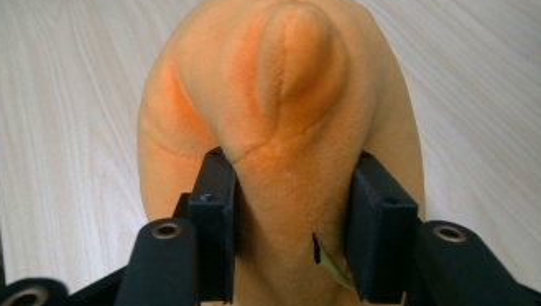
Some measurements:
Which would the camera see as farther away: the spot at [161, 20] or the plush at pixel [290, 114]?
Of the spot at [161, 20] and the plush at pixel [290, 114], the one with the larger depth is the spot at [161, 20].

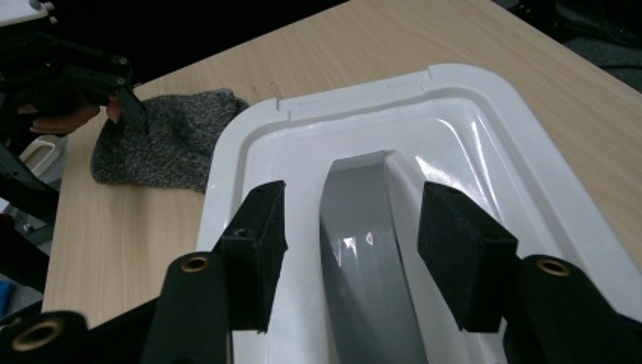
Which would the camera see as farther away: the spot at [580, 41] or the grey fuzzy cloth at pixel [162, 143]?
Of the spot at [580, 41] and the grey fuzzy cloth at pixel [162, 143], the one with the larger depth is the spot at [580, 41].

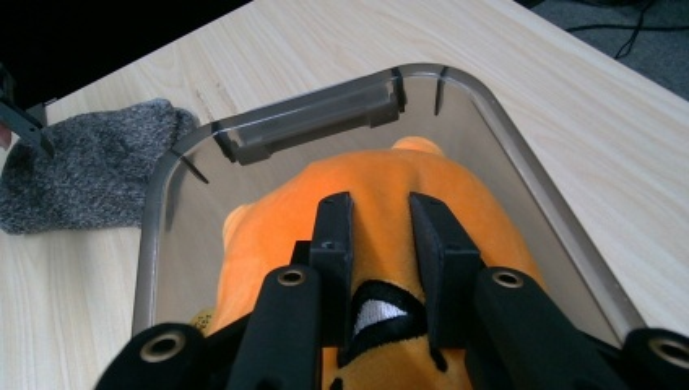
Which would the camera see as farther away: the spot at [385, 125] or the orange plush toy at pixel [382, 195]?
Of the spot at [385, 125] and the orange plush toy at pixel [382, 195], the one with the larger depth is the spot at [385, 125].

